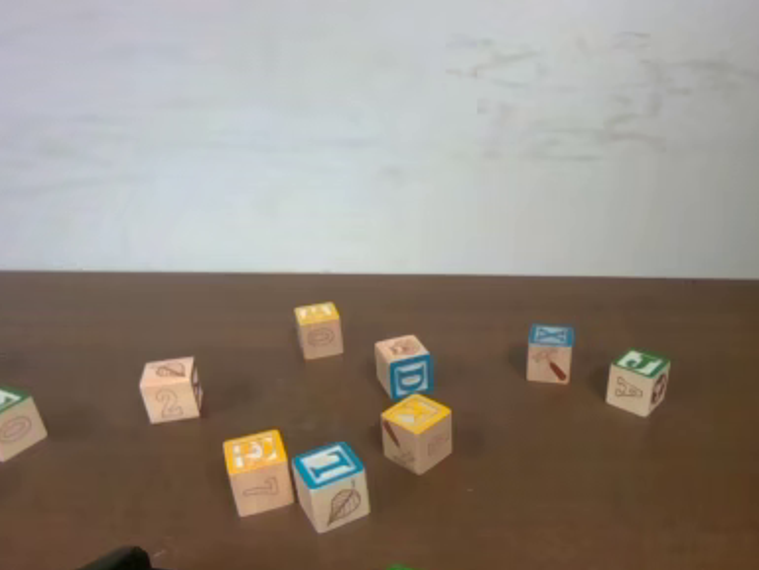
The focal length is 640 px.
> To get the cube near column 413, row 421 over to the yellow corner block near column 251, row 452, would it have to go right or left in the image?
left
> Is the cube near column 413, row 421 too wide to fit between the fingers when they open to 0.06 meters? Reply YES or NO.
NO
